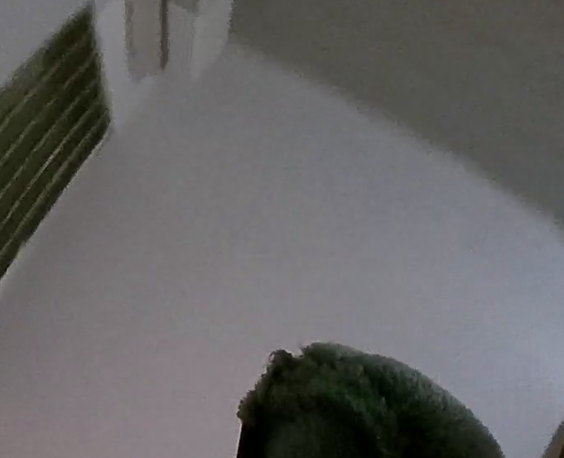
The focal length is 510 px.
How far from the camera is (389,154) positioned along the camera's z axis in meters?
1.440

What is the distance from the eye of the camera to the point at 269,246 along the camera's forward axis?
1283 mm

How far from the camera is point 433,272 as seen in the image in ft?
4.337

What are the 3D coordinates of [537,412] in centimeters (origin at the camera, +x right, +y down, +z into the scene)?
(72.4, 50.0, 122.6)

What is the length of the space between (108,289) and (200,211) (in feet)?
1.005

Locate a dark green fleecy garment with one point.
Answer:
(356, 430)

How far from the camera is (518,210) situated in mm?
1457

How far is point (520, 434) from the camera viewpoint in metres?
1.196

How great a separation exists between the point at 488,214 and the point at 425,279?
1.042 ft

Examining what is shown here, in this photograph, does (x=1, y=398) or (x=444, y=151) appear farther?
(x=444, y=151)

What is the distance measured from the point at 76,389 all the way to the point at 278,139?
849mm

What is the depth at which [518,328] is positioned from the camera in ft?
4.287

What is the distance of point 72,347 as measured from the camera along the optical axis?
112.9 centimetres

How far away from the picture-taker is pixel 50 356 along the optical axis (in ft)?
3.657

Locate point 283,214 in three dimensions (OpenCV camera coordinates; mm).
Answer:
(4, -39, 1320)

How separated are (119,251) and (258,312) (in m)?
0.384
